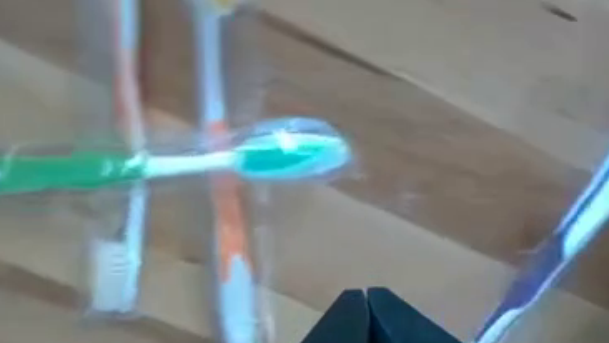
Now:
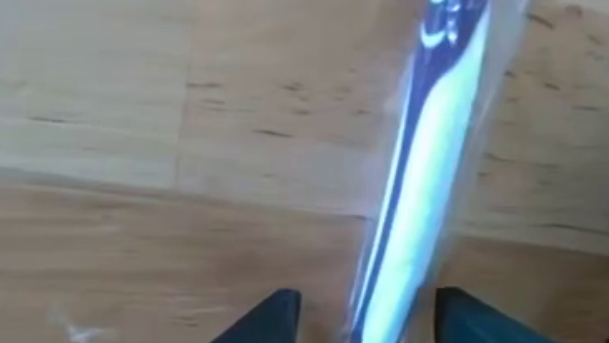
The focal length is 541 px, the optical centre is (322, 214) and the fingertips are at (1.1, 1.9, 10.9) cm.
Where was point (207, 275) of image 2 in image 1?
[491, 179]
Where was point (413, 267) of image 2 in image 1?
[604, 213]
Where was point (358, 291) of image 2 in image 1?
[567, 213]
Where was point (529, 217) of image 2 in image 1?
out of view
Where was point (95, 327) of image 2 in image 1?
[418, 192]
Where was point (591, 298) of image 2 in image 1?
out of view
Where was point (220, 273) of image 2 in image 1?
[498, 181]
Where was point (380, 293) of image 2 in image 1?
[579, 215]
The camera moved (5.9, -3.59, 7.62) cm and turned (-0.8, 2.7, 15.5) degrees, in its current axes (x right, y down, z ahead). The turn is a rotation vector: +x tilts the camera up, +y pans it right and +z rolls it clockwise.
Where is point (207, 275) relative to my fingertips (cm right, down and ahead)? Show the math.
Same point in image 1: (491, 179)
Lens distortion: small
With the camera's turn undone = (491, 179) rotated by (0.8, -2.7, -15.5) degrees = (448, 132)
Shift in x = 448 - 207 = 241 px
Pixels from centre = 448 - 322 = 126 px
Depth = (focal length · move right - pixels from centre · move ahead) / shift = (541 · 5.9 - 126 · 7.62) / 241 = (3191.9 - 960.12) / 241 = 2231.78 / 241 = 9.3 cm
Right of the camera = (x - centre x) · depth / focal length = (207 - 322) · 9.3 / 541 = -2.0 cm
Down from the camera = (y - centre y) · depth / focal length = (275 - 214) · 9.3 / 541 = 1.0 cm
Offset = (right, down, depth) - fingertips = (-2.0, 1.0, 9.3) - (1.1, 1.9, 10.9) = (-3.1, -0.9, -1.6) cm
Is that point where the fingertips would close? maybe
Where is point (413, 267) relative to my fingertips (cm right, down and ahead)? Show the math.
Same point in image 1: (604, 213)
Lens distortion: small
With the camera's turn undone = (604, 213) rotated by (0.8, -2.7, -15.5) degrees = (562, 135)
Shift in x = 562 - 413 = 149 px
Pixels from centre = 562 - 322 = 240 px
Depth = (focal length · move right - pixels from centre · move ahead) / shift = (541 · 5.9 - 240 · 7.62) / 149 = (3191.9 - 1828.8) / 149 = 1363.1 / 149 = 9.1 cm
Right of the camera = (x - centre x) · depth / focal length = (413 - 322) · 9.1 / 541 = 1.5 cm
Down from the camera = (y - centre y) · depth / focal length = (267 - 214) · 9.1 / 541 = 0.9 cm
Offset = (right, down, depth) - fingertips = (1.5, 0.9, 9.1) - (1.1, 1.9, 10.9) = (0.4, -1.0, -1.8) cm
Is that point where the fingertips would close? maybe
